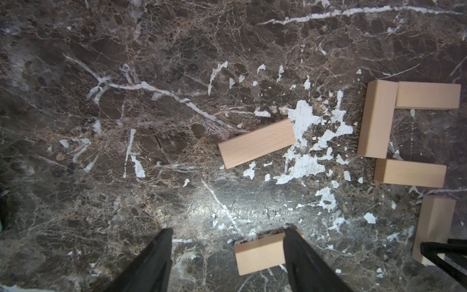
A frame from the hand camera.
EE-frame delta to the block located at (273, 137) = 5.2 centimetres to the right, 1.0 centimetres up and 11.3 centimetres forward
end effector tip to the plank located at (394, 171) distance = 24.4 centimetres
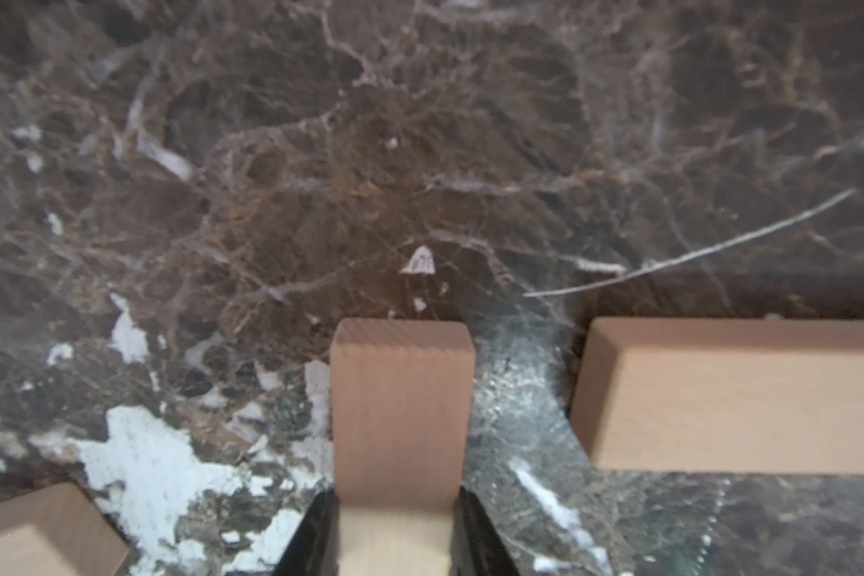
EE-frame delta to the block located at (697, 395) = 6.1 centimetres to the right, 3.7 centimetres up and 0.2 centimetres back
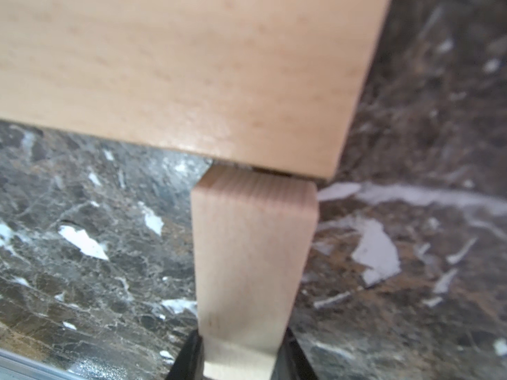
EE-frame delta to the plank located at (251, 308) = 0.3 centimetres to the right, 3.2 centimetres up and 1.2 centimetres back
